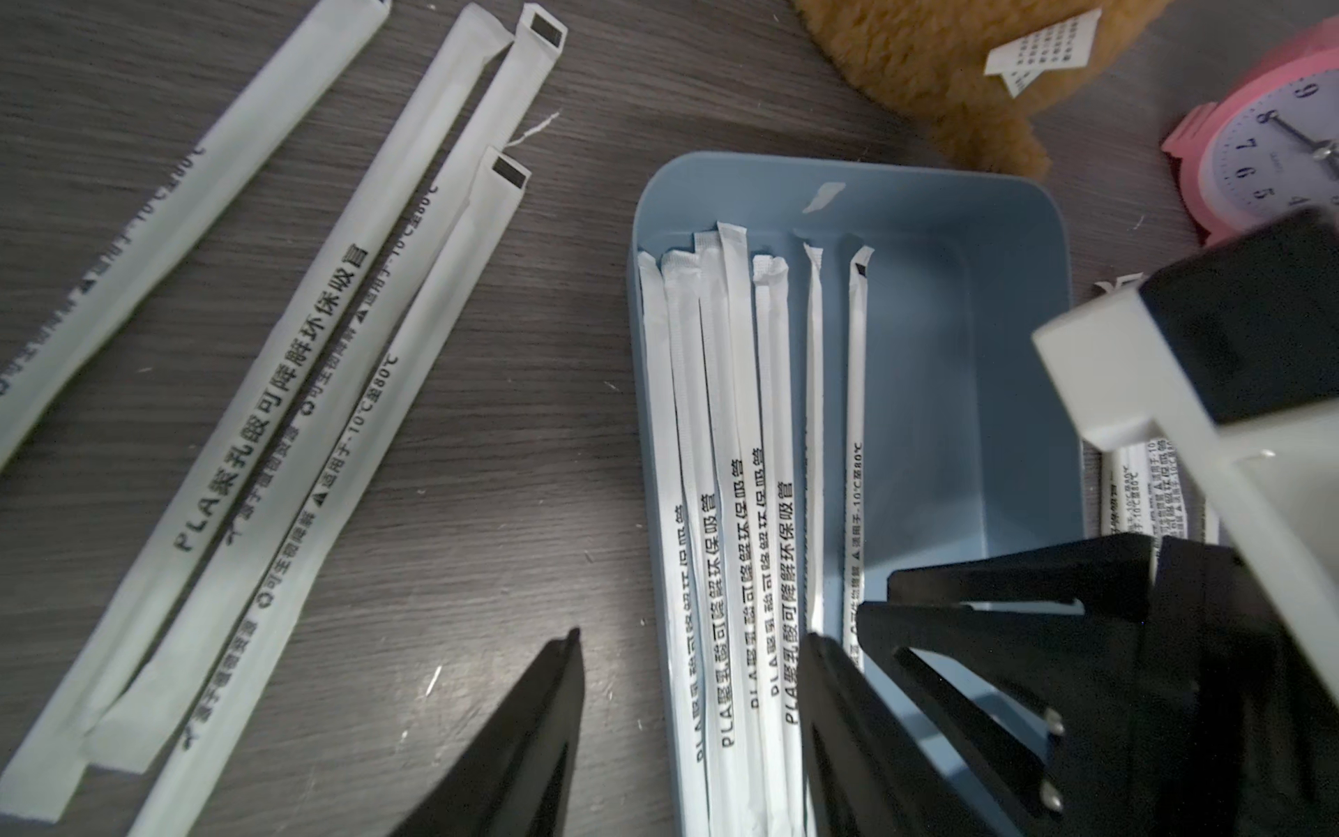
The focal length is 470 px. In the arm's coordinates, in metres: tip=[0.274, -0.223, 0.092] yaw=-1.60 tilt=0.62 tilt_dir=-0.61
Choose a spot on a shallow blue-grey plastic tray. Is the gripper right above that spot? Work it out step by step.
Shallow blue-grey plastic tray: at (973, 466)
Spot straight below the gripper: (602, 563)
Offset right in the picture ≈ 0.174 m
Offset up in the picture ≈ 0.026 m
Picture right, in the arm's axes = (cos(yaw), sin(yaw)) = (cos(-1.60), sin(-1.60)) = (-0.029, -1.000)
Picture up, in the arm's axes = (-sin(yaw), cos(yaw)) = (1.000, -0.029)
Move = offset right × picture right + offset up × picture up = 0.174 × (-0.029, -1.000) + 0.026 × (1.000, -0.029) = (0.021, -0.175) m
New position = tip + move = (0.274, -0.223) + (0.021, -0.175) = (0.295, -0.398) m
Length of the move = √(0.021² + (-0.175)²) = 0.176 m
Lined up (within 0.02 m)? 0.176 ≥ 0.02, so no
